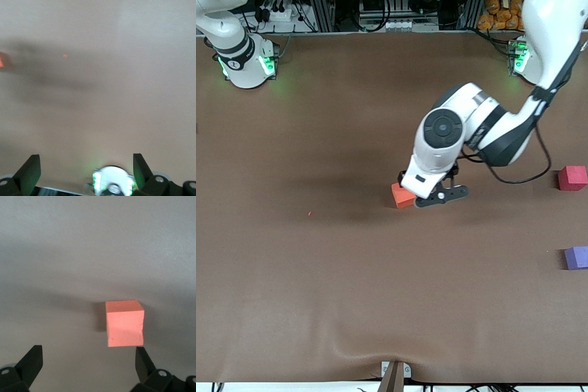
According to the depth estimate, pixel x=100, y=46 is 56.4 centimeters from the camera.
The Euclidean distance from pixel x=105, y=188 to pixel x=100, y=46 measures 57.3 centimeters.
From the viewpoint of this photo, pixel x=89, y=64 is 59.4 centimeters away.
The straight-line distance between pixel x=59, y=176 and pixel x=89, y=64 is 63.3 centimeters.
